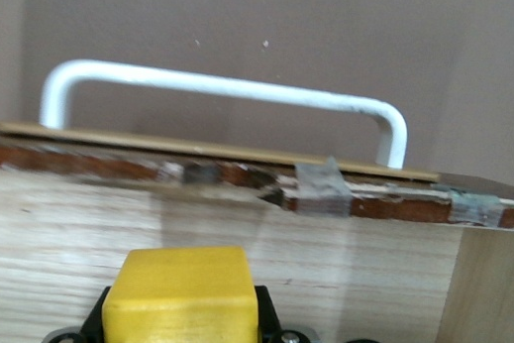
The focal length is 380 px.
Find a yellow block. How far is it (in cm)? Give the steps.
Position in the image: (181, 305)
Edges: (104, 326), (257, 322)
Apparent size = √((257 - 104)² + (326 - 322)²) = 153 px
Actual size ≈ 5.0 cm
Depth = focal length · actual size / apparent size = 380 · 5.0 / 153 = 12.4 cm
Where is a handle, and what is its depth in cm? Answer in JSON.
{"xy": [60, 82], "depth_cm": 16.2}
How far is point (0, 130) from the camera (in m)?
0.156
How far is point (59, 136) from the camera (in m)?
0.156
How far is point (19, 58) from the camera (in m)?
0.294
